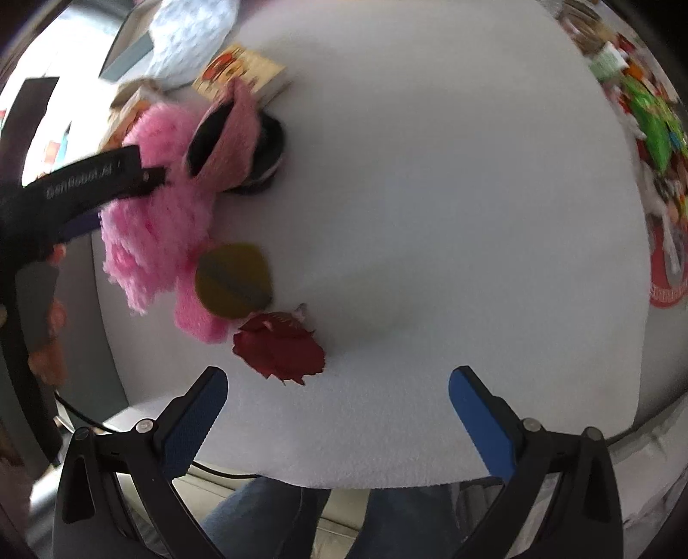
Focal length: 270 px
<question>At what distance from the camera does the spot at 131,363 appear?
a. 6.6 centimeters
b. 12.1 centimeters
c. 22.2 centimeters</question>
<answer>c</answer>
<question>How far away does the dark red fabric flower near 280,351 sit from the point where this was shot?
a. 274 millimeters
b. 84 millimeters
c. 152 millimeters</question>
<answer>c</answer>
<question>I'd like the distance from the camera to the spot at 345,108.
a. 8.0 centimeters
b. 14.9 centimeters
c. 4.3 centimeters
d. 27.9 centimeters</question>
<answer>b</answer>
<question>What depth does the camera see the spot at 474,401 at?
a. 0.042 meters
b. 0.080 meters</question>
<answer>b</answer>
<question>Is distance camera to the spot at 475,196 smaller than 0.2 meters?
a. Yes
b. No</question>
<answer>a</answer>
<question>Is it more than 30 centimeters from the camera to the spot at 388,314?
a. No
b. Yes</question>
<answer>a</answer>
